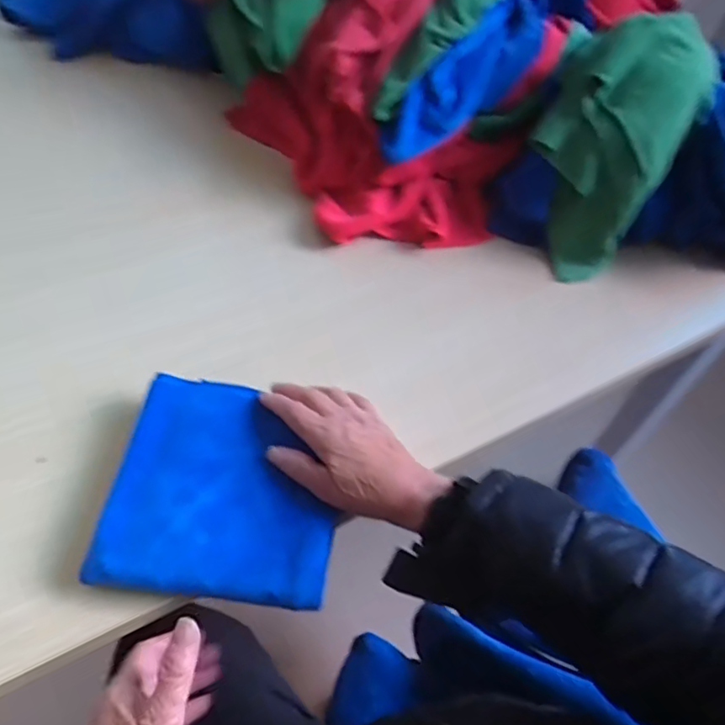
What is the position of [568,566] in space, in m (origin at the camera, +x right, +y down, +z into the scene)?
(0.122, 0.121, 0.324)

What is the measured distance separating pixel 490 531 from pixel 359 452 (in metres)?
0.11

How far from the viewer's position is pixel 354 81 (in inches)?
24.52

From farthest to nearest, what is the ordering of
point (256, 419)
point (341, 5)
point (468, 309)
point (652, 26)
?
point (468, 309), point (341, 5), point (652, 26), point (256, 419)

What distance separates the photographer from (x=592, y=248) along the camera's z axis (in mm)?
608

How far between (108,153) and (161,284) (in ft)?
0.62

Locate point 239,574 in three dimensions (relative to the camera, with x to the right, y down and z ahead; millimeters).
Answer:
(-85, 146, 386)

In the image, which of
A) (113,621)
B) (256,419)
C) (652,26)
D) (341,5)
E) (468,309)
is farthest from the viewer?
(468,309)

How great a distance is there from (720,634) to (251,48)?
73.6 centimetres

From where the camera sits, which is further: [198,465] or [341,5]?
[341,5]

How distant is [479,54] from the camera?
627mm

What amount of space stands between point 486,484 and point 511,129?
0.44m

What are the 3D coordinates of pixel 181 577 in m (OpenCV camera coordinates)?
(-0.124, 0.147, 0.382)

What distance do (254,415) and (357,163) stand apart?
34.5 cm

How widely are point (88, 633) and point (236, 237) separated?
46.0 cm

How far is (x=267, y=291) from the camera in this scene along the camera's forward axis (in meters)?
0.71

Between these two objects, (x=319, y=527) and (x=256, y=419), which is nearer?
(x=319, y=527)

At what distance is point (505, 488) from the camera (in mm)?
361

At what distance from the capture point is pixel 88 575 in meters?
0.39

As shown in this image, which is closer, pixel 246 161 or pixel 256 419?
pixel 256 419

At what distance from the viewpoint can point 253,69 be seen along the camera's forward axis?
28.22 inches

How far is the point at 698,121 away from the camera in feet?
1.96

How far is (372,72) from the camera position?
0.62 m
